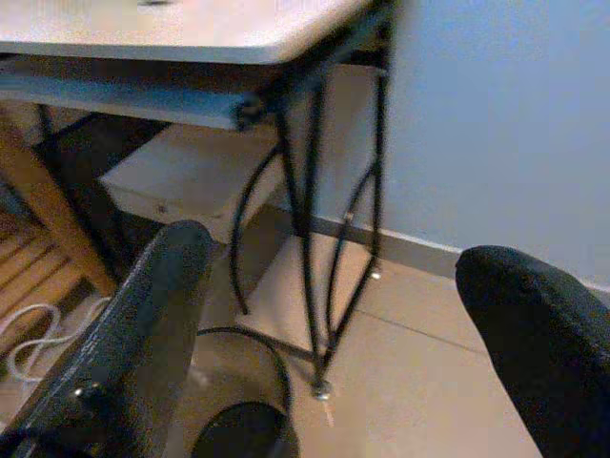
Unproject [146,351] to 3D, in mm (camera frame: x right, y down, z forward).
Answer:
(-25, 20, 61)

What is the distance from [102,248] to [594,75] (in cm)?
100.4

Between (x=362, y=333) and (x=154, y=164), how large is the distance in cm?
59.4

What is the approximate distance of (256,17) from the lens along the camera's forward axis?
0.352 metres

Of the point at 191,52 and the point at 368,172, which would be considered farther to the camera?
the point at 368,172

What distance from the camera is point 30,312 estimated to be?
0.884 meters

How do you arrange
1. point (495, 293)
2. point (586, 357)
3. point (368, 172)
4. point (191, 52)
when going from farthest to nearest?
point (368, 172), point (191, 52), point (495, 293), point (586, 357)

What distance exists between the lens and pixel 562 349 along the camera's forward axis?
0.066 meters

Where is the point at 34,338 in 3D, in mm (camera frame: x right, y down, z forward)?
(-641, 267, 916)

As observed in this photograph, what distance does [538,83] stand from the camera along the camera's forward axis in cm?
60.1

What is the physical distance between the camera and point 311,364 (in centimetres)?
84.1

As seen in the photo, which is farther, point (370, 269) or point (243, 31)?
point (370, 269)

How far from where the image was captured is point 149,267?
0.245 feet

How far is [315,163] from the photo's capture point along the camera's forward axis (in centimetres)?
48.9

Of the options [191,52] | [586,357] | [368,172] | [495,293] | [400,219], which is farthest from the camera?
[400,219]

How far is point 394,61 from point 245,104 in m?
0.414

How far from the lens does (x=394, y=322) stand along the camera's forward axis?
34.70 inches

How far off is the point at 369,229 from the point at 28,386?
2.846ft

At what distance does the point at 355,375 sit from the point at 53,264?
31.15 inches

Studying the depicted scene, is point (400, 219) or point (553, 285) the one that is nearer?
point (553, 285)

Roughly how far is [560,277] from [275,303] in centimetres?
83.9

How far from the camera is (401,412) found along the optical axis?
30.16 inches

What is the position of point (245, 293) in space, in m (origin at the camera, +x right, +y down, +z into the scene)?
(-0.152, 0.172, 0.985)
